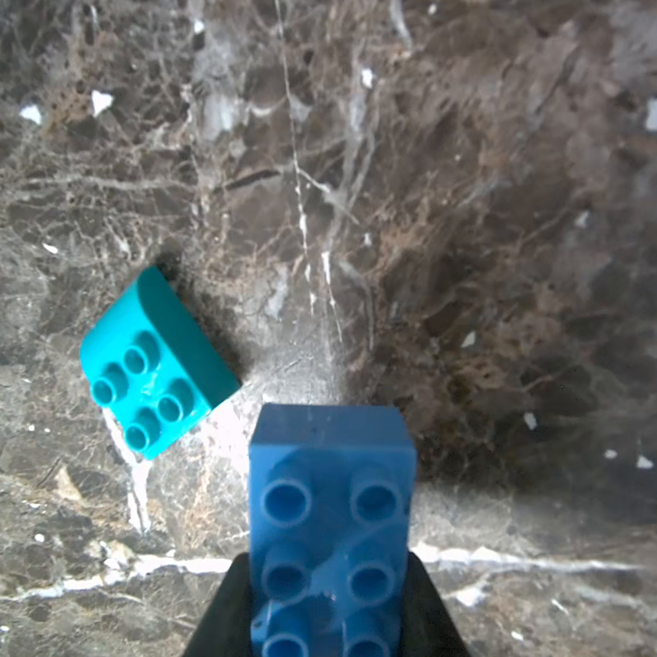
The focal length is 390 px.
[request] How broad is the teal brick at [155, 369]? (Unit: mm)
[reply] 38 millimetres
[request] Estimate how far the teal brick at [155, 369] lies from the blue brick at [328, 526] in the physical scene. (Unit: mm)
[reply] 70 millimetres
